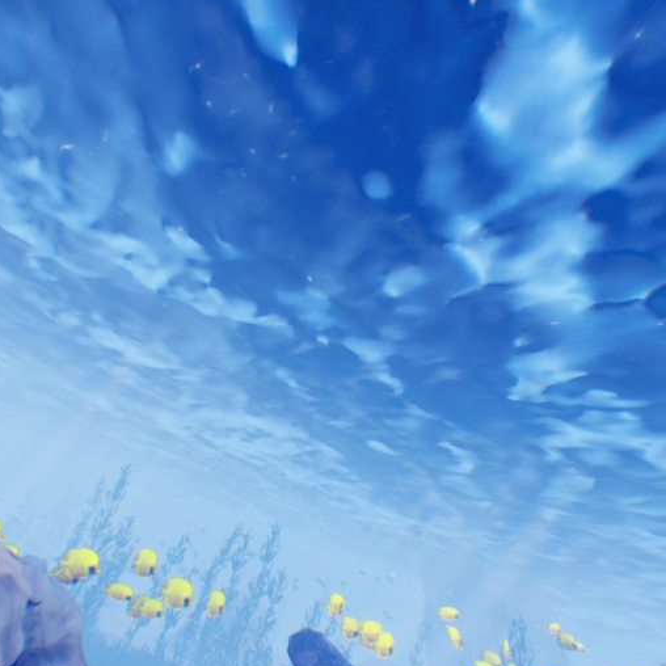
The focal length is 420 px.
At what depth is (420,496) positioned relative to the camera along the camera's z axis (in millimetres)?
24933

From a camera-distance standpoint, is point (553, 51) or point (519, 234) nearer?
point (553, 51)

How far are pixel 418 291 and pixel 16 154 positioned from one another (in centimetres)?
1201

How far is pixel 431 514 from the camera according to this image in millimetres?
27172

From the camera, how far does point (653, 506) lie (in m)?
16.8

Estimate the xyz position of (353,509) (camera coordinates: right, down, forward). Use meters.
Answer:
(1.62, 14.24, 32.64)

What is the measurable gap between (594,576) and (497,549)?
19.9 ft

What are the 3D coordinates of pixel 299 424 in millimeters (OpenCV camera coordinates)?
(-1772, 4868, 21780)

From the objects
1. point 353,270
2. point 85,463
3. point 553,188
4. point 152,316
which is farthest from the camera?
point 85,463

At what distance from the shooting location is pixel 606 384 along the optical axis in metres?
12.0

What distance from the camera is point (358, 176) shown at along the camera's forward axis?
940 centimetres

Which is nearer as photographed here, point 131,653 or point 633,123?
point 633,123

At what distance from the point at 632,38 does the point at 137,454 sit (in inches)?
1842

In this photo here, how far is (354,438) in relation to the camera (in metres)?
21.0

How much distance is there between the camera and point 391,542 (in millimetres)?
38032

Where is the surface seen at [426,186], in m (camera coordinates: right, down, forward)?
(1.96, -3.01, 9.07)

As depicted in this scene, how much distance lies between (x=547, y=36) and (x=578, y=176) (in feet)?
7.97

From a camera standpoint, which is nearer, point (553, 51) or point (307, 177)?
point (553, 51)

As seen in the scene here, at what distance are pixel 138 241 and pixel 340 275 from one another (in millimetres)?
6823

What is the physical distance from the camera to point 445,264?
413 inches

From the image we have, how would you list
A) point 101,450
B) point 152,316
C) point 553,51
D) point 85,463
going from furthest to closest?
1. point 85,463
2. point 101,450
3. point 152,316
4. point 553,51

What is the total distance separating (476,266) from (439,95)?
13.0 feet

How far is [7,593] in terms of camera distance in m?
5.02
